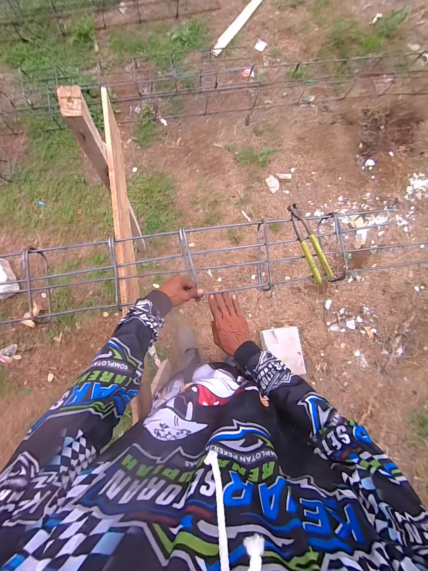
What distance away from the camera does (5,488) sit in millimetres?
220

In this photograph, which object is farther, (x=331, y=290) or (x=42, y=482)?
(x=331, y=290)

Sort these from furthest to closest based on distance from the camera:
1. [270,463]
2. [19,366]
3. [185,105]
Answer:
[185,105] → [19,366] → [270,463]

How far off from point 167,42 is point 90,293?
5.492ft

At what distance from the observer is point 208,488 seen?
0.208 meters

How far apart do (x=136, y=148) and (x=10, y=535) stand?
1.671m

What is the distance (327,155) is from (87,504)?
1.792 m

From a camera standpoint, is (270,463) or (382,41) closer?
(270,463)

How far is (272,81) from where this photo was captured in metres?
1.480

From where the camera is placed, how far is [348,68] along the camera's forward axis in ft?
5.094

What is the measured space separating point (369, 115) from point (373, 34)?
540 mm

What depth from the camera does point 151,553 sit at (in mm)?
165

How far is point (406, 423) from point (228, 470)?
65.32 inches

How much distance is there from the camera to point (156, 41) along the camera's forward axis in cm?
149.5

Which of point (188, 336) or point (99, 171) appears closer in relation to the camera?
point (99, 171)

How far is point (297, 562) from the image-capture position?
0.546 ft

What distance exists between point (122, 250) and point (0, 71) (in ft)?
5.975

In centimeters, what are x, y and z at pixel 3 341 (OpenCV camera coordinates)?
(-117.2, 31.3, 129.4)

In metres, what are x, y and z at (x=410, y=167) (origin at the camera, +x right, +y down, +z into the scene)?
(1.217, -0.733, 1.442)

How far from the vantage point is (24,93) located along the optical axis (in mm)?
1382

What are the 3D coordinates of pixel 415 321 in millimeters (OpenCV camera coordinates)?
(1219, 215, 1405)

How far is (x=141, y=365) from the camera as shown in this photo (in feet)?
1.431

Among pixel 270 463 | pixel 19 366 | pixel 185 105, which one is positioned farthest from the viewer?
pixel 185 105
